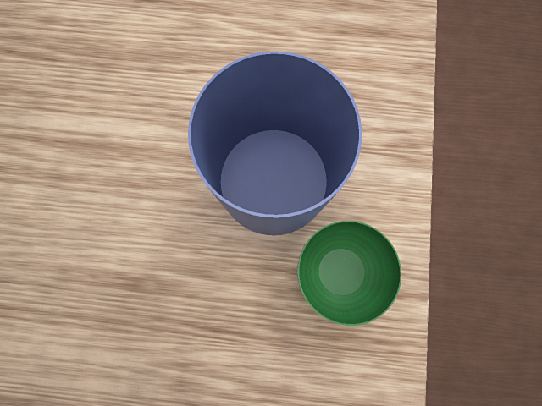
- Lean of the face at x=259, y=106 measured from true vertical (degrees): 1
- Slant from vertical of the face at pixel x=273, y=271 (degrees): 90
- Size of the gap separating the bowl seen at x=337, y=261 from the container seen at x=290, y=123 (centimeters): 1.2
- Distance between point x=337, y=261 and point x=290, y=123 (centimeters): 15.4
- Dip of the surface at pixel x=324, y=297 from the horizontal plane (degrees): 40
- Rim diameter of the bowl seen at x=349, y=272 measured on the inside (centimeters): 9.6
